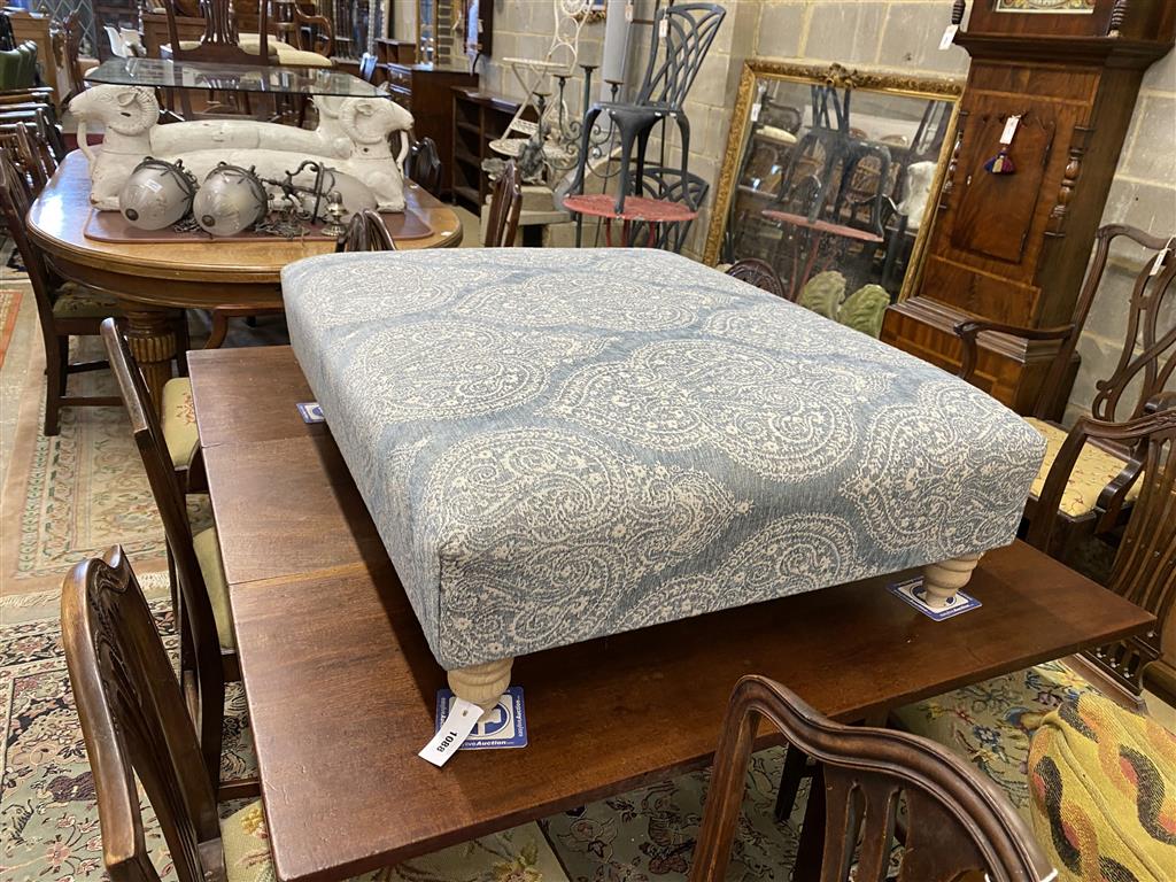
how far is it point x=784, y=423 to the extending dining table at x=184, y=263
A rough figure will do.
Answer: 1.9 meters
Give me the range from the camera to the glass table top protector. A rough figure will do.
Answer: 3.9 meters
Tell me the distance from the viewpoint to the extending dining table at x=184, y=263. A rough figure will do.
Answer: 3.0 meters
